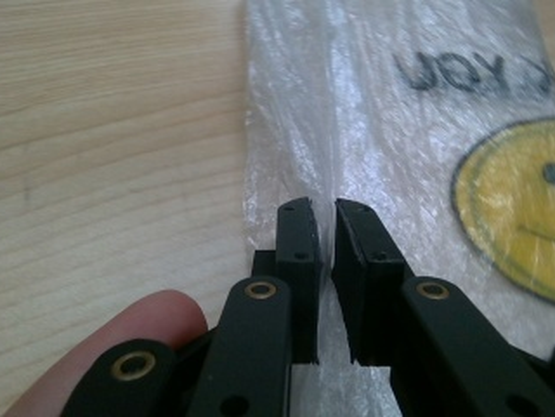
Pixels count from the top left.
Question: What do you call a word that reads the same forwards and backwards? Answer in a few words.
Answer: A palindrome

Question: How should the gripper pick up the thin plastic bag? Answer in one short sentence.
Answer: Pinch a fold of the plastic gently and lift slowly so it doesn't tear or slip.

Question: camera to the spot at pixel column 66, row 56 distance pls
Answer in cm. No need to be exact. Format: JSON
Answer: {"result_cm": 14}

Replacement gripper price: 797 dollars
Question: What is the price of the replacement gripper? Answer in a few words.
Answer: 797 dollars

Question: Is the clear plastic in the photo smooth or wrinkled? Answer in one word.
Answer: Wrinkled

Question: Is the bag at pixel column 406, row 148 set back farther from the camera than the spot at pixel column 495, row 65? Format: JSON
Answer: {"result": false}

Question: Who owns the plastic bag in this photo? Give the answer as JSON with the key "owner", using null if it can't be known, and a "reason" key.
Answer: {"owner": null, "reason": "The photo doesn't show who owns the bag."}

